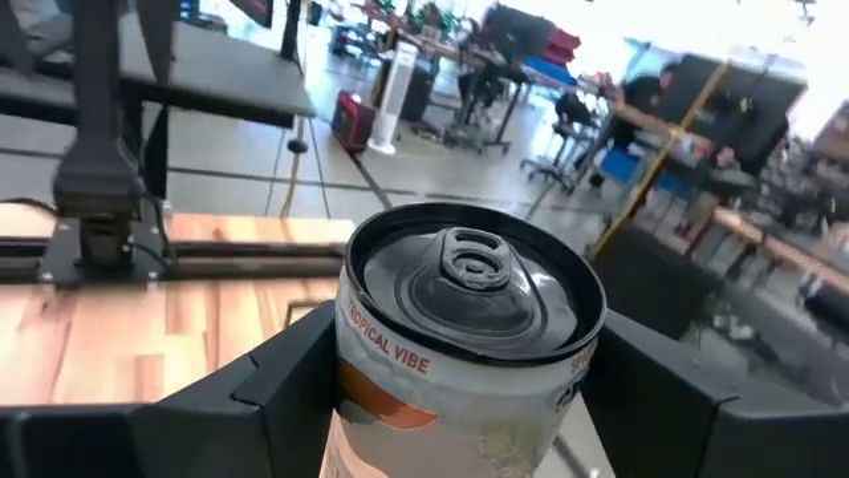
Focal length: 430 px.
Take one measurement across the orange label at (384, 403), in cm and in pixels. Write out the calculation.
Physical size: about 2.0 cm
Opposite edges: (338, 375), (422, 427)
Size in the image = sqrt((422 - 338)^2 + (427 - 375)^2) = 99 px
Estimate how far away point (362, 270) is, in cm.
8.9
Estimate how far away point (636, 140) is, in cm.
394.3
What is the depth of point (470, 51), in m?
4.37
